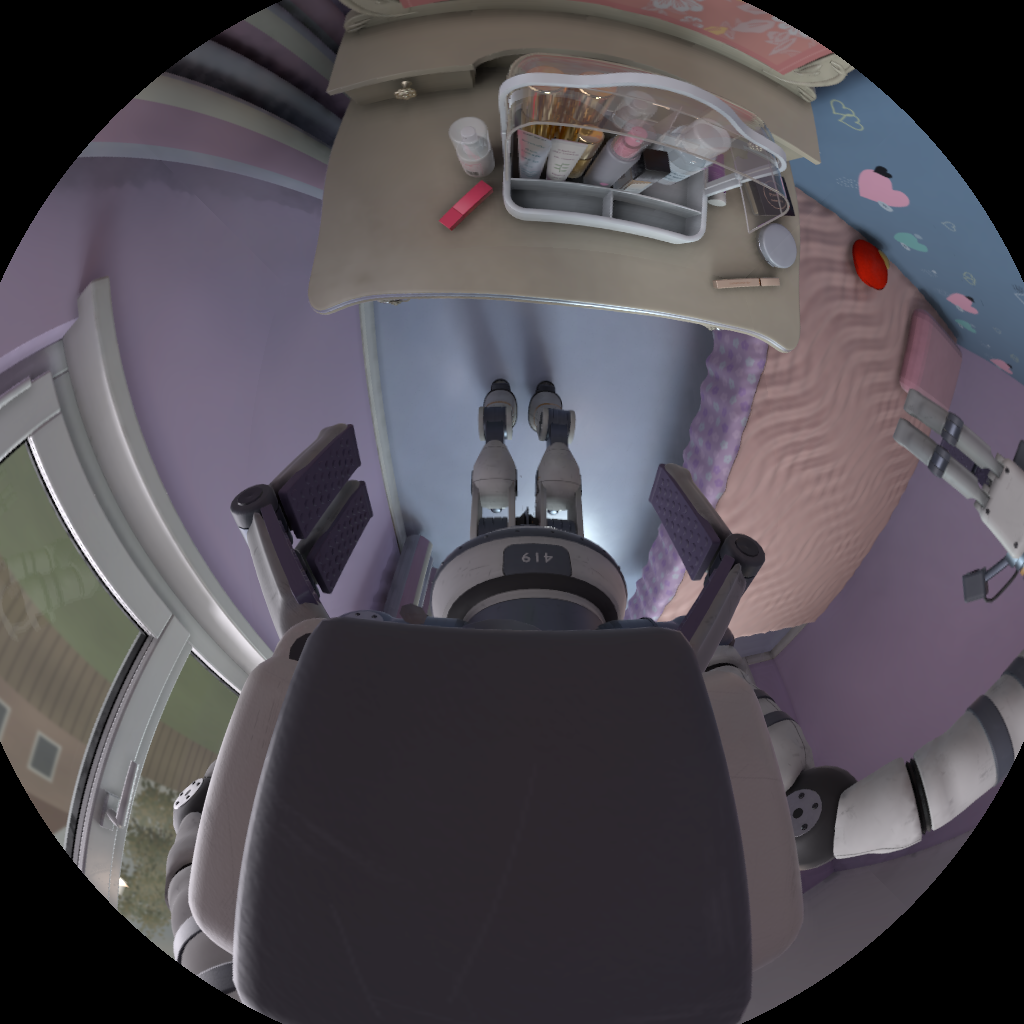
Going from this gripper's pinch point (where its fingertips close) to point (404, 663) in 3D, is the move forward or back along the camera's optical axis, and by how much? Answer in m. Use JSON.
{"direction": "back", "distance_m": 0.112}

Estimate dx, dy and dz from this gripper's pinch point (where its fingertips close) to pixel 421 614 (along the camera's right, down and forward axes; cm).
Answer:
(-0.6, 2.3, -10.6)

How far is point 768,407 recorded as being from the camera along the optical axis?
0.78m

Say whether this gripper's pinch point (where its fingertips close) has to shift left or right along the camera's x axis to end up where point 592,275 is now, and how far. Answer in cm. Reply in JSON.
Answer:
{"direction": "right", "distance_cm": 11.1}

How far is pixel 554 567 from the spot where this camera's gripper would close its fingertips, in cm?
32.6

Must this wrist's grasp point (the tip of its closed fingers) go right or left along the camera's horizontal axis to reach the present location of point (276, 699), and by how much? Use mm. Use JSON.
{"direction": "left", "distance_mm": 31}

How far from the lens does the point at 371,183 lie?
0.28 meters

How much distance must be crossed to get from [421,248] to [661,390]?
110.9 centimetres

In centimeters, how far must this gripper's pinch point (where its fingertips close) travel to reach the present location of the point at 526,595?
30.6

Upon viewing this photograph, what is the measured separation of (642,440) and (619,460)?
133mm

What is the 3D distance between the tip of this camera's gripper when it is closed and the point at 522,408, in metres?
1.19

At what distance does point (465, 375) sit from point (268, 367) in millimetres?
747

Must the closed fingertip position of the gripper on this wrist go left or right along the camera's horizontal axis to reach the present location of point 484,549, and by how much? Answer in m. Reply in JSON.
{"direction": "left", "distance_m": 0.039}

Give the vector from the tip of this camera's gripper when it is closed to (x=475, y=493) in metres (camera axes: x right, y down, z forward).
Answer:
(-0.080, -0.026, 0.615)

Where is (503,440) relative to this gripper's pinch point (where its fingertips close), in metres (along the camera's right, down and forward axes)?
(-0.020, -0.161, 0.689)

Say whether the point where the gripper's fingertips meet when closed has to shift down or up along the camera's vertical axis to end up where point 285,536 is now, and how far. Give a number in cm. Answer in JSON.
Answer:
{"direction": "down", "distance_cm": 2.1}

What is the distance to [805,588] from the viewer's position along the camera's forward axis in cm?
132.2

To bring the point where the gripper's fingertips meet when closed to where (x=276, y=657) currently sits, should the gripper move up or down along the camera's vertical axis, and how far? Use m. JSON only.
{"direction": "down", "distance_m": 0.038}

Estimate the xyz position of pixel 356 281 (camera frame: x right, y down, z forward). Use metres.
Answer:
(-0.224, -0.331, 0.371)

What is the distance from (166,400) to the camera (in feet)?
0.99
